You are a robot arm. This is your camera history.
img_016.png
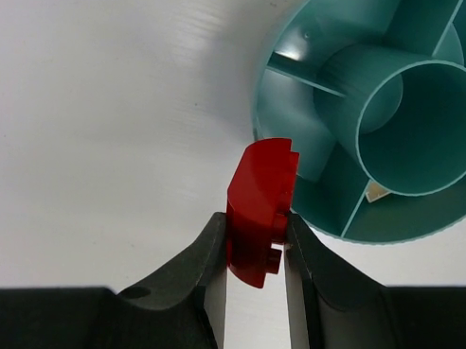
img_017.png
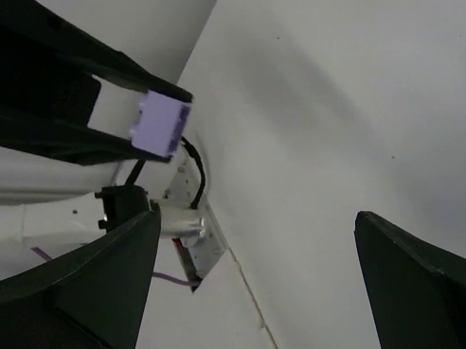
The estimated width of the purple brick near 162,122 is 25 millimetres.
